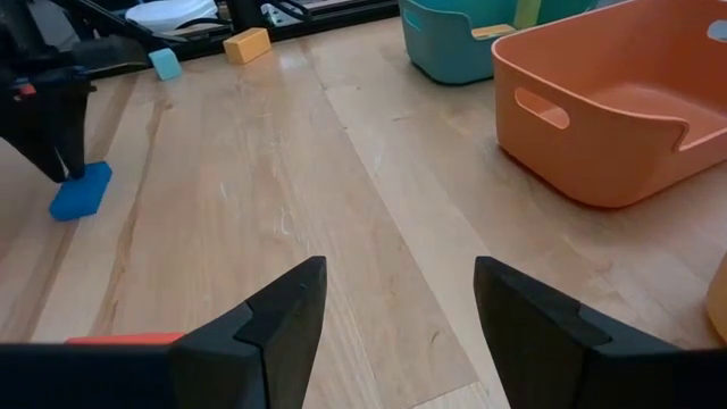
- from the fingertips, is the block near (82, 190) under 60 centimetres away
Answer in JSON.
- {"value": true}
